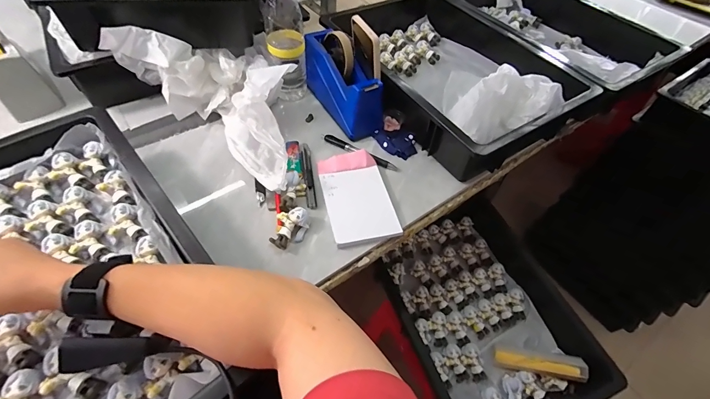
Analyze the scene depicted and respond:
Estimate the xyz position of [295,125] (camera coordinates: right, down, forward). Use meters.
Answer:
(-0.104, -0.131, 0.598)

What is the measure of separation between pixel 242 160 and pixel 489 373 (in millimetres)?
559

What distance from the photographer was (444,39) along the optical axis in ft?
2.510

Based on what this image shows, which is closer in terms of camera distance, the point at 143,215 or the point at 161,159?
the point at 143,215

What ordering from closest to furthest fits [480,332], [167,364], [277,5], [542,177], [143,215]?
[167,364] < [143,215] < [277,5] < [480,332] < [542,177]

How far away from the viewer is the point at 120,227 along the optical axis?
41.5 cm

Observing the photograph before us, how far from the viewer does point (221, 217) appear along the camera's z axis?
0.477 meters

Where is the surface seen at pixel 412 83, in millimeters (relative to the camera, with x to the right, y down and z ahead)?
(117, -232, 682)

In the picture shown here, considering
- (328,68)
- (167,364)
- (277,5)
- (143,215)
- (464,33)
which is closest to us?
(167,364)

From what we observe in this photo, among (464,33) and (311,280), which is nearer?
(311,280)

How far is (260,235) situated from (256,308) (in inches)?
8.72

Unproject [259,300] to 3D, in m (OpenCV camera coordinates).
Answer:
(-0.073, 0.077, 0.261)

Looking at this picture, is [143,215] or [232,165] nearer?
[143,215]

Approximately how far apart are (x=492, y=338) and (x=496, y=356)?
0.042m

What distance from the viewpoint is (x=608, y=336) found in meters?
0.977

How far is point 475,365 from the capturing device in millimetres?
605

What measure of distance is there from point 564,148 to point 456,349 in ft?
2.874

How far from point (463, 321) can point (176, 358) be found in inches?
19.88

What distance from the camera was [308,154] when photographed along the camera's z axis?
55.5 centimetres

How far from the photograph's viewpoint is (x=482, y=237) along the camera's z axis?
778mm

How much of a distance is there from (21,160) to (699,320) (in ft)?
6.255

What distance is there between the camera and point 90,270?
0.285 m

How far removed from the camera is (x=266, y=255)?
0.455 metres
